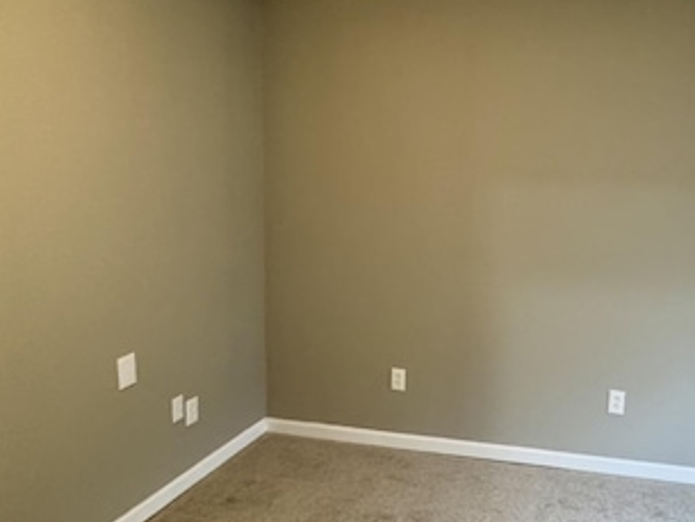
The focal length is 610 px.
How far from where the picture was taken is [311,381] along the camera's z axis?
3.63 meters

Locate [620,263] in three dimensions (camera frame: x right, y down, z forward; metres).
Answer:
(1.36, 0.01, 2.84)

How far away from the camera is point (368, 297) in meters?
3.42

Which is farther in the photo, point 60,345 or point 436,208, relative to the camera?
point 436,208

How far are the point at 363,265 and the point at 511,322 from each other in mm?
863

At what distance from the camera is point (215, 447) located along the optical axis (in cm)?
337

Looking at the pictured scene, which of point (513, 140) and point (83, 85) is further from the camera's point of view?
point (513, 140)

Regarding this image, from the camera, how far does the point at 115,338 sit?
273cm

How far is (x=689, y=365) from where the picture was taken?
9.04 ft

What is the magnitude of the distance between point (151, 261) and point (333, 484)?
1334mm

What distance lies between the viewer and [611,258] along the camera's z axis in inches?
113

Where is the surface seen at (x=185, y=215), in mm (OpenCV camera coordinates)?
(-699, -222, 3051)

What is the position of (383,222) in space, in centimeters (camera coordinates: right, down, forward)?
(22, -22, 333)

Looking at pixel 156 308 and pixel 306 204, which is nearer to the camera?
pixel 156 308

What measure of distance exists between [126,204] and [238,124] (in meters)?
0.84

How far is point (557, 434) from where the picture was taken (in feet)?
10.1

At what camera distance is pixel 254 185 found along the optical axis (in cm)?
351

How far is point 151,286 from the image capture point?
289 centimetres

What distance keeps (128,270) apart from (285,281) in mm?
1012

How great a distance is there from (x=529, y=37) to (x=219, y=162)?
1666 mm

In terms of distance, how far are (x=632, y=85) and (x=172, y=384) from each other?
2.56 meters
